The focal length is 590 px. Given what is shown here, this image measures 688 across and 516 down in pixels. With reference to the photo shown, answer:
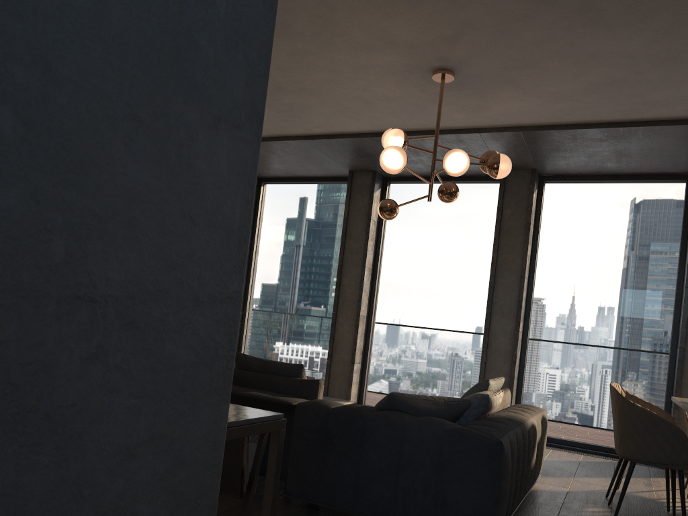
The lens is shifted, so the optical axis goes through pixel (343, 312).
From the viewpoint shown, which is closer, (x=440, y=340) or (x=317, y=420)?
(x=317, y=420)

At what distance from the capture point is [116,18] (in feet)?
1.92

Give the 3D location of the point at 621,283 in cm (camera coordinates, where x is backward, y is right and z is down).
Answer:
(-636, 298, -31)

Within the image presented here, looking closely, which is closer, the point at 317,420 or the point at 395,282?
the point at 317,420

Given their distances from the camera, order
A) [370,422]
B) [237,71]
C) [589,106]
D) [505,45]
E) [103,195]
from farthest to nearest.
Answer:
[589,106]
[505,45]
[370,422]
[237,71]
[103,195]

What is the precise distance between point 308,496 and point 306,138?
4389 millimetres

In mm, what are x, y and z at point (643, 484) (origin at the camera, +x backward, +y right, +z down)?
(-4956, 2500, 1440)

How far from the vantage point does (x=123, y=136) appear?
0.61m

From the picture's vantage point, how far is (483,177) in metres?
7.04

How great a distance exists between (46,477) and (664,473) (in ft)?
20.3

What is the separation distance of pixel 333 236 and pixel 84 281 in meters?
7.36

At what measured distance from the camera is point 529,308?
22.0 ft

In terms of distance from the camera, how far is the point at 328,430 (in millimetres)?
3124

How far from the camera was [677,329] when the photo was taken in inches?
239

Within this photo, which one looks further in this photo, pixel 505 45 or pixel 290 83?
pixel 290 83

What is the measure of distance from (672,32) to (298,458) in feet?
11.2

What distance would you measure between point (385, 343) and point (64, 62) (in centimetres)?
698

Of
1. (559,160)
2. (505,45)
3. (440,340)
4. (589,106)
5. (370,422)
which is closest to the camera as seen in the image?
(370,422)

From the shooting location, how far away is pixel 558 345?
6581 millimetres

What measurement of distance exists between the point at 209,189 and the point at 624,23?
3.81 m

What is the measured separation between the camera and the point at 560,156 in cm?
604

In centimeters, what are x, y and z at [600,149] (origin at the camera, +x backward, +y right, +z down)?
(-571, 247, -157)

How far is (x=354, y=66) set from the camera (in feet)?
15.2
